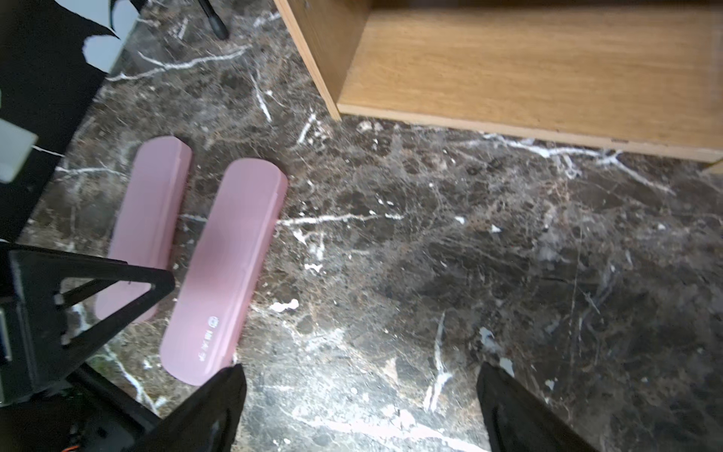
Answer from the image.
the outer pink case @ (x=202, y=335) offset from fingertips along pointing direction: 0.113m.
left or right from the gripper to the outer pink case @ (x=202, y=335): Left.
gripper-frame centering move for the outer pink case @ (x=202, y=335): 0.152m left and 0.106m down.
